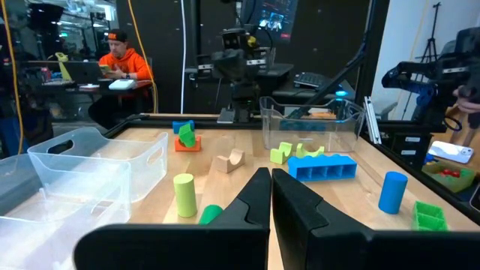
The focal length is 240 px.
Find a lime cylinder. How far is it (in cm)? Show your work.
Position in the image: (184, 184)
Edge pixels: (182, 173), (188, 216)
Apparent size = sqrt((188 - 182)^2 + (216 - 173)^2) = 43 px
True size ≈ 6.7 cm
Distance = focal length * true size / apparent size = 240 * 6.7 / 43 = 37.4 cm
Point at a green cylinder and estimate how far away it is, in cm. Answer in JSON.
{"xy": [212, 210], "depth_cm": 33.8}
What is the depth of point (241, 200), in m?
0.07
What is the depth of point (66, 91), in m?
2.22
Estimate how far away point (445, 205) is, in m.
0.40
